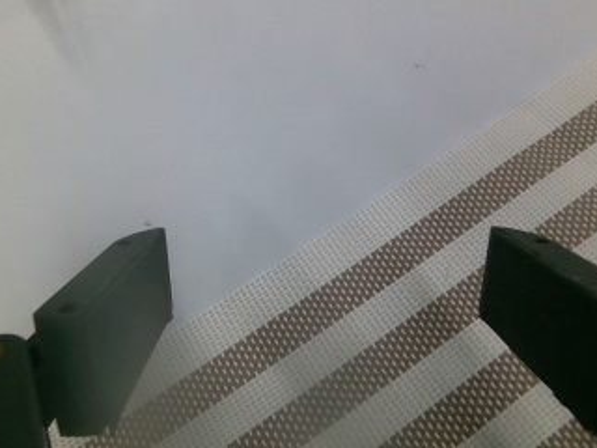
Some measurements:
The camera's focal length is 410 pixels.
As the crow flies, the placemat @ (454,280) to the surface at (310,144) is sixty-seven millimetres.
As the crow flies, the surface at (583,185) to the surface at (448,133) is forty-seven millimetres.
The surface at (310,144) sits one hundred forty-seven millimetres from the camera.
The range from the camera to the surface at (180,269) is one hundred thirty-four millimetres.
The depth of the placemat @ (454,280) is one hundred twenty-eight millimetres.
The surface at (583,185) appears at a camera distance of one hundred thirty-seven millimetres.
Seen from the camera, the surface at (448,133) lies at a depth of one hundred forty-six millimetres.
The surface at (185,213) lies at roughly one hundred forty millimetres from the camera.
